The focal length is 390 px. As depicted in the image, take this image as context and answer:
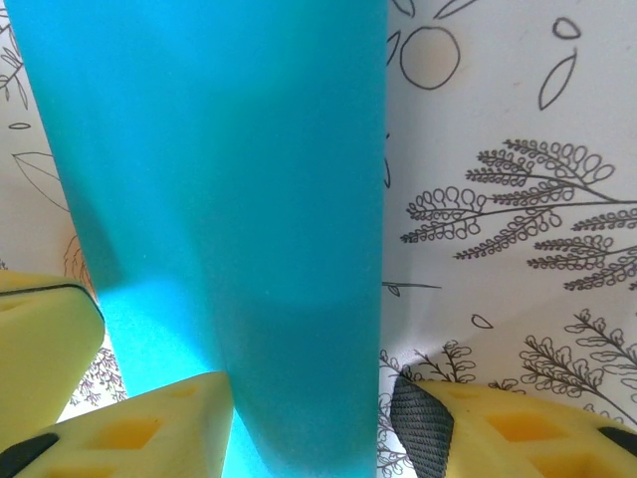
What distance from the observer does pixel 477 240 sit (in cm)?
6.9

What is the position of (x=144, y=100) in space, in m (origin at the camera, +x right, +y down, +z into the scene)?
(-0.035, -0.028, 0.077)

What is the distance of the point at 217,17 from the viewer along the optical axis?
0.065 m

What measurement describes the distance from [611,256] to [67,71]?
4.36 inches

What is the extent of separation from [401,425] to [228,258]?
0.056 metres

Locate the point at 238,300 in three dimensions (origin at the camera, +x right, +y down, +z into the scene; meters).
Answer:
(-0.019, 0.014, 0.088)

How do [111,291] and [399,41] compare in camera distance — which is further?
[111,291]

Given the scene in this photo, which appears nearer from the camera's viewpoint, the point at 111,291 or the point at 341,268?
the point at 341,268

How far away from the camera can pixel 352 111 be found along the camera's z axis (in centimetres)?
6.6

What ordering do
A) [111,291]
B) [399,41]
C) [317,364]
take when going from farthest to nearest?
[111,291], [317,364], [399,41]

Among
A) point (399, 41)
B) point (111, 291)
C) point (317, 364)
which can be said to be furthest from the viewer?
point (111, 291)

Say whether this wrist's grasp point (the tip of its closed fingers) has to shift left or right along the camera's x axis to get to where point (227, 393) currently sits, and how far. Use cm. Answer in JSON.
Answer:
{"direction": "left", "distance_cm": 2.3}

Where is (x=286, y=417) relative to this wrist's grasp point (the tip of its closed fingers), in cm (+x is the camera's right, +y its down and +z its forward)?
(-1.0, 0.9, 0.3)

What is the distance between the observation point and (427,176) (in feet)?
0.223

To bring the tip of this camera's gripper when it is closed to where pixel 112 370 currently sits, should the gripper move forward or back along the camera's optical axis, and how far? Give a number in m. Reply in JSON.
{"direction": "forward", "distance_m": 0.032}

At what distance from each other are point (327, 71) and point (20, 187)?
0.310ft

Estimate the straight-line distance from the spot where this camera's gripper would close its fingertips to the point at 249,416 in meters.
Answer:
0.026

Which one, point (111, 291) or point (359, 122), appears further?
point (111, 291)

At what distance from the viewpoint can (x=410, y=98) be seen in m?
0.064

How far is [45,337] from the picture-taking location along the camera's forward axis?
0.267 ft

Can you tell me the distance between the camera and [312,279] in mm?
78

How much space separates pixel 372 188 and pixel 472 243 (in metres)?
0.020

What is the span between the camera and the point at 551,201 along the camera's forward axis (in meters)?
0.063

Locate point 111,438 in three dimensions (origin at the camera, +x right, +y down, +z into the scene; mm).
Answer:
(-37, 35, 67)

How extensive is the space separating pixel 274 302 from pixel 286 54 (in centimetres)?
4.9

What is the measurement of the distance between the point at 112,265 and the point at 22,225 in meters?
0.035

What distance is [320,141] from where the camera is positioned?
0.223ft
